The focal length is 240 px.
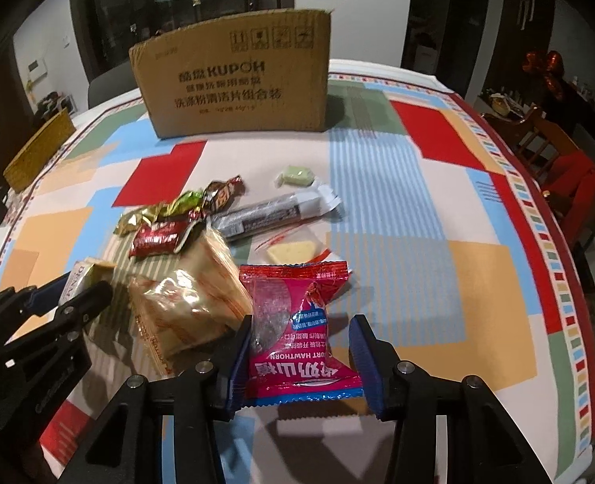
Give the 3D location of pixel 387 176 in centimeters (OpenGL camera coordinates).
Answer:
(8.6, 6.4, -21.9)

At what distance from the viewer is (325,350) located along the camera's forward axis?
0.09 meters

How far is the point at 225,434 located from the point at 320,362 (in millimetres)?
81

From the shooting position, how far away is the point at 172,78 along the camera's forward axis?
0.20 meters

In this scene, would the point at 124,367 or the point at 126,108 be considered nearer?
the point at 124,367

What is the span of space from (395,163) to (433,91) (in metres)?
0.38

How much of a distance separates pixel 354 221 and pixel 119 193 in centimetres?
26.0

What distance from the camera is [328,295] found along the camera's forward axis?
4.44 inches

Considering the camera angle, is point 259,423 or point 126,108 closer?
point 259,423

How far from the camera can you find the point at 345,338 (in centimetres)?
13.7

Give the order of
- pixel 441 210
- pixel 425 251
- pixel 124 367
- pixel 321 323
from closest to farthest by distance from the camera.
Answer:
pixel 321 323
pixel 124 367
pixel 425 251
pixel 441 210

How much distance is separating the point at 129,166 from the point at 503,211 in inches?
17.97

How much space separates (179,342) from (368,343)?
90 mm

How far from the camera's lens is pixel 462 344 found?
0.13 m

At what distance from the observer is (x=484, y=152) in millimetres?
262

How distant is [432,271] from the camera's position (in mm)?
160

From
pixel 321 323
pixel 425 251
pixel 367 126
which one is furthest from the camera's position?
pixel 367 126

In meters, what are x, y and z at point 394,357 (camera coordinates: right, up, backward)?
(0.035, -0.042, -0.076)

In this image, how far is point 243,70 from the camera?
0.664ft

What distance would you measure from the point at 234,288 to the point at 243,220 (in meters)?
0.08

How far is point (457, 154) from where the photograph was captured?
0.822 ft

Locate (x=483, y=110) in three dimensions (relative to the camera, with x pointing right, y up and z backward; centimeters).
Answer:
(165.8, 122.7, -147.3)

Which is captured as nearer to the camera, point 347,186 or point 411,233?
point 411,233
